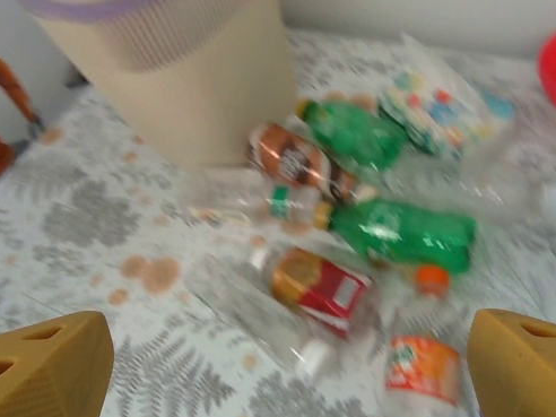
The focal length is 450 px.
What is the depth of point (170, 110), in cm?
48.7
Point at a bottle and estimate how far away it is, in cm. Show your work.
Pixel: (423, 363)
Edge pixels: (390, 352), (459, 356)
Size in the image = √((459 − 390)² + (356 − 352)²) = 69 px
Physical size ≈ 5.4 cm
Distance = focal length × physical size ÷ size in the image = 450 × 5.4 ÷ 69 = 35.2 cm
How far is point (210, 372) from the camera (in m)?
0.44
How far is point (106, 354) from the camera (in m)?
0.09
